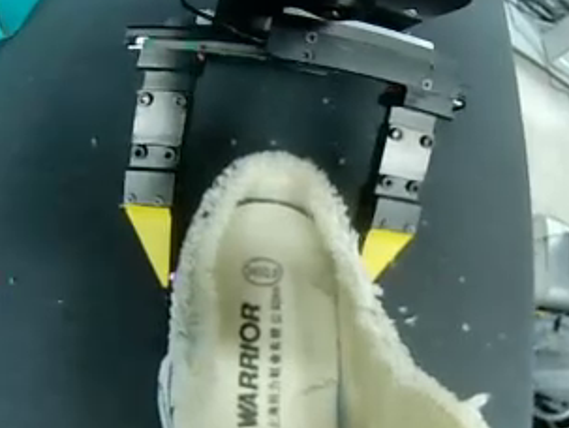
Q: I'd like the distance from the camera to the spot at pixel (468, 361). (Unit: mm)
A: Somewhere near 205 mm.
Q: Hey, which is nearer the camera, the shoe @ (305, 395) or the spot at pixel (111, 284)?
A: Looks like the shoe @ (305, 395).
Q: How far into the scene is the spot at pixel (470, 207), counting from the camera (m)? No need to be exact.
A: That's 0.24 m.
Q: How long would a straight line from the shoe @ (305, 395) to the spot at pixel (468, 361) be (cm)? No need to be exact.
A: The distance is about 12 cm.
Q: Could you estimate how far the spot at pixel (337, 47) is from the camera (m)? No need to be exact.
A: The camera is 0.14 m from the spot at pixel (337, 47).
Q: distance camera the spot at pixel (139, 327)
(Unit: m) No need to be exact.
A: About 0.17 m.
